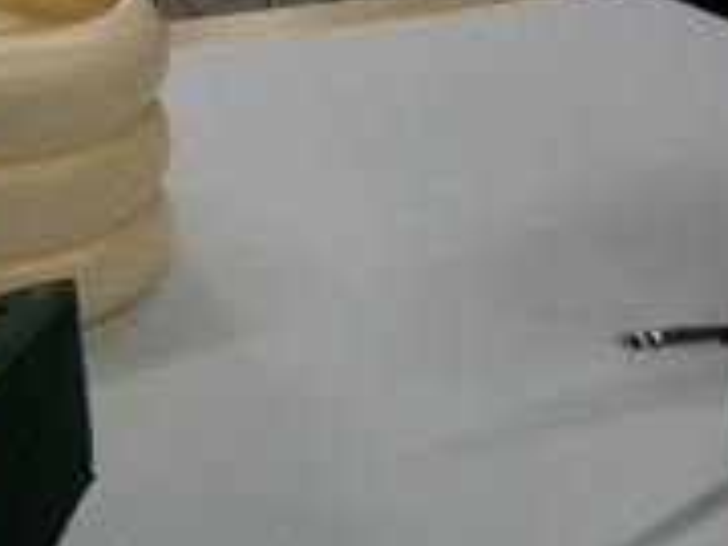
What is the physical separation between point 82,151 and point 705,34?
0.511m

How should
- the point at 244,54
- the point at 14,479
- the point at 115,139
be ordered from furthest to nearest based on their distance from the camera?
the point at 244,54 → the point at 115,139 → the point at 14,479

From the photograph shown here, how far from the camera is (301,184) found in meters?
0.378

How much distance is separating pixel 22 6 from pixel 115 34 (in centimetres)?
7.5

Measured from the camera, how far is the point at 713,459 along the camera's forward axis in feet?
0.871

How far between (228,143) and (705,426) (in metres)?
0.237

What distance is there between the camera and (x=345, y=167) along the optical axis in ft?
1.294

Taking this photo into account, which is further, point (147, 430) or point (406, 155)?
point (406, 155)

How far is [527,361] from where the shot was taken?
29.3cm

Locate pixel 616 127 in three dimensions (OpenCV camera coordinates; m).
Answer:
(0.133, -0.077, 0.464)

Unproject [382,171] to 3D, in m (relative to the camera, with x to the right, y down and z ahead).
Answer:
(0.008, -0.046, 0.396)

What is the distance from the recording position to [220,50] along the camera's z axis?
0.497 meters

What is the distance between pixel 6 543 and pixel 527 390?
22.1 cm

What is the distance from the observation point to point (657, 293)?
1.102ft

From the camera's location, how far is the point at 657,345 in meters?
0.308

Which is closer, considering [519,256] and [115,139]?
[115,139]

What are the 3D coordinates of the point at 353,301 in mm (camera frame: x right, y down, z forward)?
(-4, 10, 311)

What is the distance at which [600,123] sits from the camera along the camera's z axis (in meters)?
0.466

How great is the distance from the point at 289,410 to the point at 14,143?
108 mm

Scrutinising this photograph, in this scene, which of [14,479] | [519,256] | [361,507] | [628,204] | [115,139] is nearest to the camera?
[14,479]

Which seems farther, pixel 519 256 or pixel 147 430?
pixel 519 256

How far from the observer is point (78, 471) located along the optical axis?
0.095 metres

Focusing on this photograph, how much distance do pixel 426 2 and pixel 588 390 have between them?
459 mm
